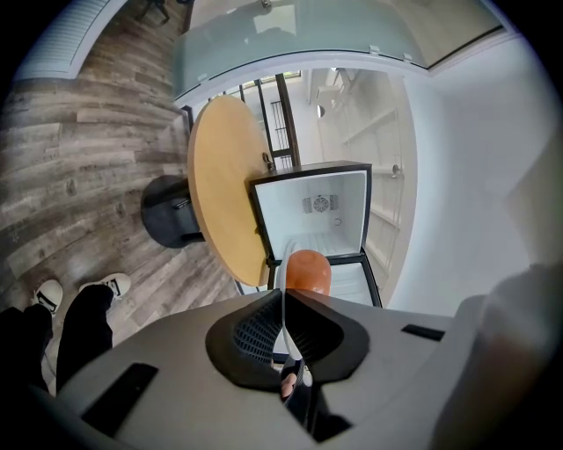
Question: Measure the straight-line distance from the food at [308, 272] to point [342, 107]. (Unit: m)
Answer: 5.151 metres.

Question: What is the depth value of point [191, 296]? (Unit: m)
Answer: 0.892 metres.

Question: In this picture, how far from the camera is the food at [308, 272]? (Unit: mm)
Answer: 119 millimetres.

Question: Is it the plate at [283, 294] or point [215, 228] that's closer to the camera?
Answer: The plate at [283, 294].

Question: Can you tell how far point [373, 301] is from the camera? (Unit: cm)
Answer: 40.1 centimetres.

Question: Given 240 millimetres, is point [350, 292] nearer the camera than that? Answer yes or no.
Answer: No.

